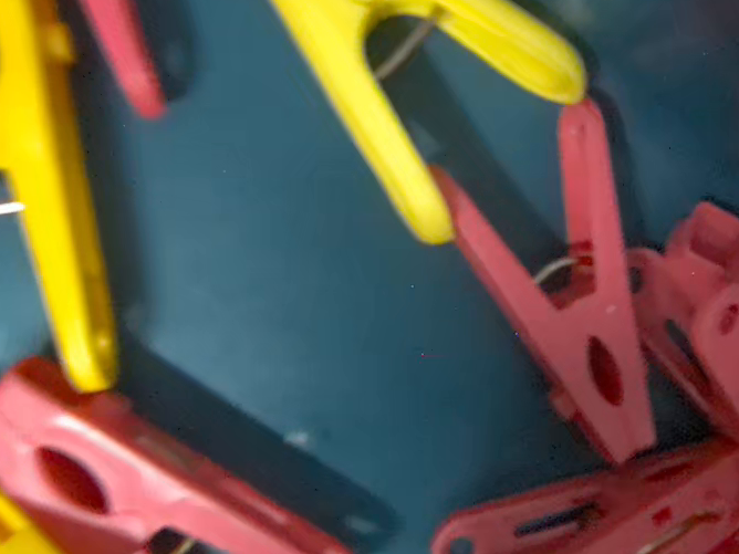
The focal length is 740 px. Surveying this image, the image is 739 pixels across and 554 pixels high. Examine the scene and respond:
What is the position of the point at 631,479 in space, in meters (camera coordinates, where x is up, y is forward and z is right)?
(-0.032, 0.123, 0.045)

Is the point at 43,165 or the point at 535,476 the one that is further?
the point at 535,476

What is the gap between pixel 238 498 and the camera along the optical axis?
0.119 metres

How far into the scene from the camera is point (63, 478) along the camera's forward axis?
0.373 feet

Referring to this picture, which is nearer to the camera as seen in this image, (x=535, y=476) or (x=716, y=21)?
(x=716, y=21)

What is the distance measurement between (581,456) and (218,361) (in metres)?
0.062

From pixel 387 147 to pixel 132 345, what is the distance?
0.046 meters

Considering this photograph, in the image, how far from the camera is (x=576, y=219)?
0.394ft

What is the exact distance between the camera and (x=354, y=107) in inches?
4.31

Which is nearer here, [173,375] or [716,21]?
[716,21]

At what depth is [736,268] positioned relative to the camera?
11.7cm

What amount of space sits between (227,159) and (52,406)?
38 mm

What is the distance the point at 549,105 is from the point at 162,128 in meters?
0.060

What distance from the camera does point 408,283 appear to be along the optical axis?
0.124m

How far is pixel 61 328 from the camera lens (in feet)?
0.361

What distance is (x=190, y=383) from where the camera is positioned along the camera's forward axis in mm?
123

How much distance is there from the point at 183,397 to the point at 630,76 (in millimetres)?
84

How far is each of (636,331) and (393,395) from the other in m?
0.043

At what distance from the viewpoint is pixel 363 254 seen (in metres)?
0.123

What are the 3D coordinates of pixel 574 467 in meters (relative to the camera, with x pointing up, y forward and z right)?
(-0.032, 0.130, 0.037)

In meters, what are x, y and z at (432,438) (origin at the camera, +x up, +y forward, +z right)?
(-0.025, 0.127, 0.011)
